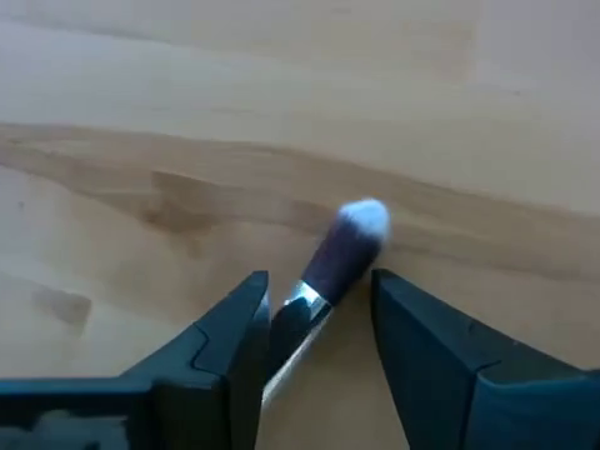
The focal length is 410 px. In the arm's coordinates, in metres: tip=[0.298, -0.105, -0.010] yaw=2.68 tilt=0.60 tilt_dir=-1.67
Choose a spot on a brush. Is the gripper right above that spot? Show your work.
Brush: pixel (345, 255)
Spot straight below the gripper: (328, 291)
Gap right in the image ≈ 0.005 m
Gap up in the image ≈ 0.009 m
Image right, in the arm's axes = (cos(yaw), sin(yaw)) = (cos(2.68), sin(2.68)) = (-0.895, 0.445)
Image up, in the arm's axes = (-sin(yaw), cos(yaw)) = (-0.445, -0.895)
Move = gap right * image right + gap up * image up = 0.005 * (-0.895, 0.445) + 0.009 * (-0.445, -0.895) = (-0.008, -0.006) m
Goal = tip + move = (0.298, -0.105) + (-0.008, -0.006) = (0.290, -0.111) m
Distance to move = sqrt((-0.008)^2 + (-0.006)^2) = 0.010 m
Lined up (within 0.02 m)? 0.010 < 0.02, so yes
